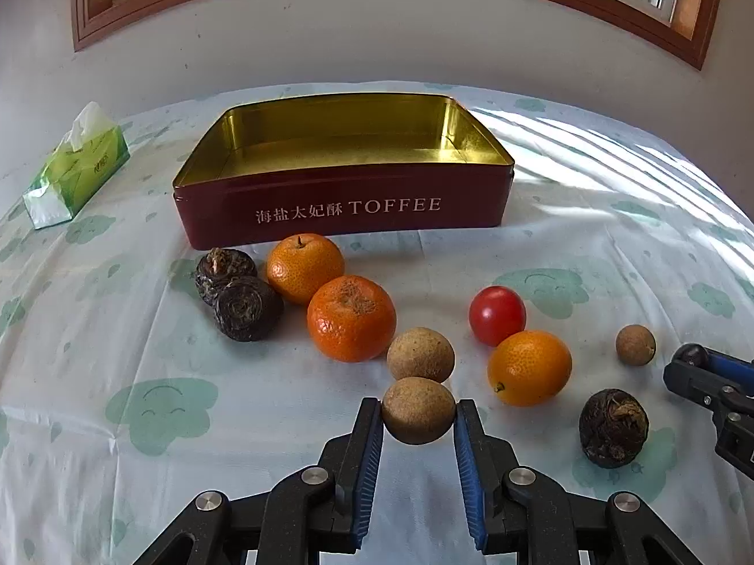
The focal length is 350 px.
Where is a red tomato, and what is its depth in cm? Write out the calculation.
Position in the image: (495, 313)
Edge pixels: (472, 328), (520, 299)
Apparent span = √((520 - 472)² + (328 - 299)²) = 56 px
Physical span ≈ 2.9 cm
Distance from the camera = focal length · physical span / apparent span = 350 · 2.9 / 56 = 18.1 cm
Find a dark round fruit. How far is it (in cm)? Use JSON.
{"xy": [613, 419], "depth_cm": 13.7}
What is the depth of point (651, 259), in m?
0.259
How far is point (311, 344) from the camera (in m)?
0.174
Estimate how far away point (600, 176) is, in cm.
35.4
